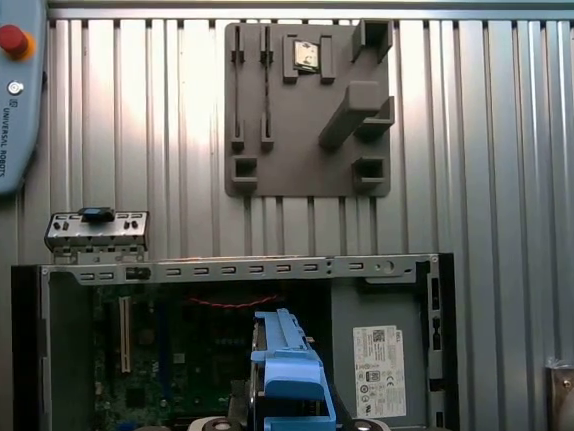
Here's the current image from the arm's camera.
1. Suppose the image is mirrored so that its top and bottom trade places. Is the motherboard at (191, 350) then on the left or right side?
Left
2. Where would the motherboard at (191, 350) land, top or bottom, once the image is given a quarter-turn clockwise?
Top
